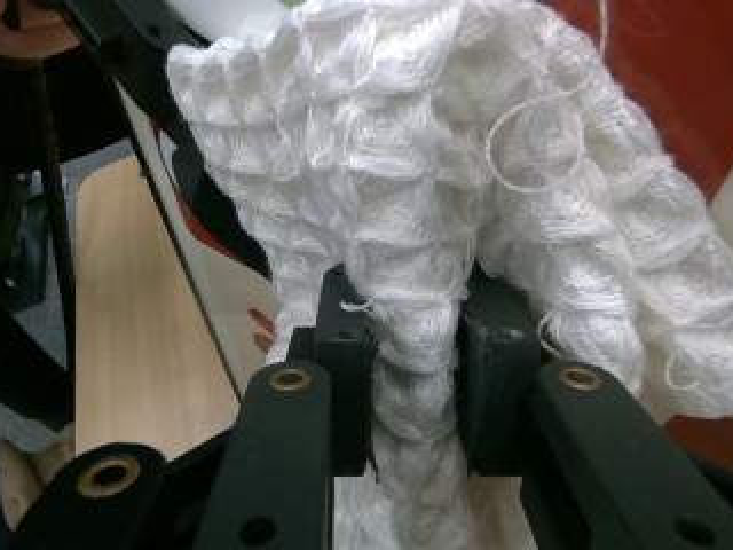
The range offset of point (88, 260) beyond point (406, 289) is 31 cm.
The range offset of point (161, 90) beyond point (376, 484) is 3 cm.
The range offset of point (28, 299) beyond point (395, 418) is 116 cm.
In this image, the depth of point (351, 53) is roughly 7 cm.
